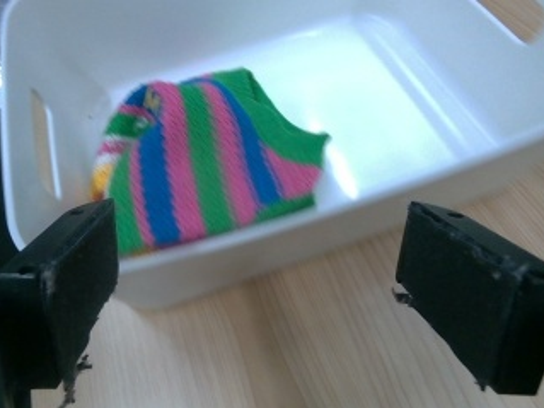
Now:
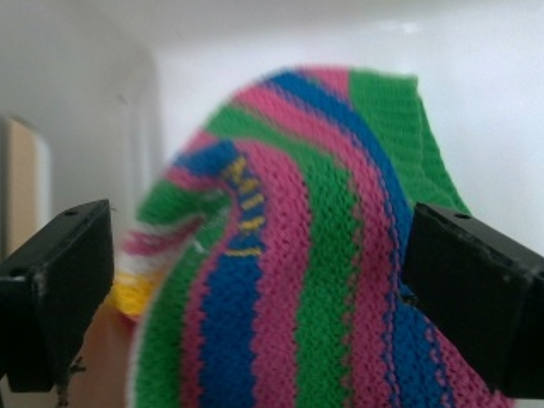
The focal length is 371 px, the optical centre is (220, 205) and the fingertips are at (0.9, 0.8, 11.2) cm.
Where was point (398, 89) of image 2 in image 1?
[235, 72]
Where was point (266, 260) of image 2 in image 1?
[166, 132]
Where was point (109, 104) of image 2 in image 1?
[84, 118]
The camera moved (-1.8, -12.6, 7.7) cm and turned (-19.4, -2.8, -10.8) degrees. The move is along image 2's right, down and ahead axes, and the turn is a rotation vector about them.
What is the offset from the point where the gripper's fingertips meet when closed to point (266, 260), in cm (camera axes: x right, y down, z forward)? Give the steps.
Match in image 1: (166, 132)
Lens distortion: small
Without the rotation = (166, 132) rotated by (19.4, 2.8, 10.8) degrees = (208, -21)
Shift in y = -21 - 260 = -281 px
Pixels from centre = -21 - 205 = -226 px
Depth = (focal length * move down - pixels from centre * move ahead) / shift = (371 * (-12.6) - (-226) * 7.7) / (-281) = (-4674.6 - (-1740.2)) / (-281) = -2934.4 / (-281) = 10.4 cm
Right of the camera = (x - centre x) * depth / focal length = (266 - 220) * 10.4 / 371 = 1.3 cm
Down from the camera = (y - centre y) * depth / focal length = (260 - 205) * 10.4 / 371 = 1.5 cm
Offset = (right, down, depth) - fingertips = (1.3, 1.5, 10.4) - (0.9, 0.8, 11.2) = (0.4, 0.7, -0.8) cm
Would closing now pinch that exact spot? yes
